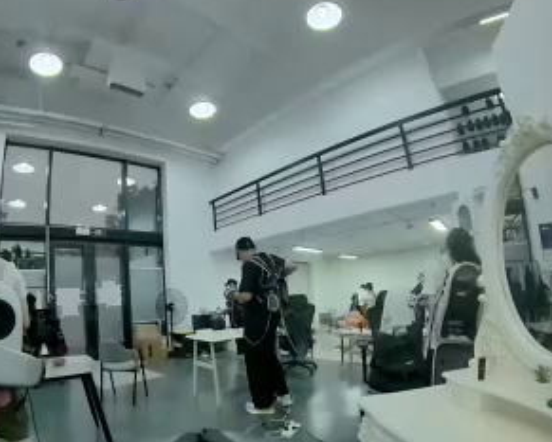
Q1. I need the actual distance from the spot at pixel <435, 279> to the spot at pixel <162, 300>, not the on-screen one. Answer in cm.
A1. 510.8 centimeters.

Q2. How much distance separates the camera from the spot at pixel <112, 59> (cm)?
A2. 412.3 centimeters.

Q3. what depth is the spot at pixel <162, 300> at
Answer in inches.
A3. 214.1 inches.

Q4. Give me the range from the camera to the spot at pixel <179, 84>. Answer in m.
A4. 5.273 meters.

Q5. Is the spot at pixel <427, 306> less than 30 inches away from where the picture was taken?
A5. No.

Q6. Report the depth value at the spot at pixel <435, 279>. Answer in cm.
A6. 174.1 centimeters.

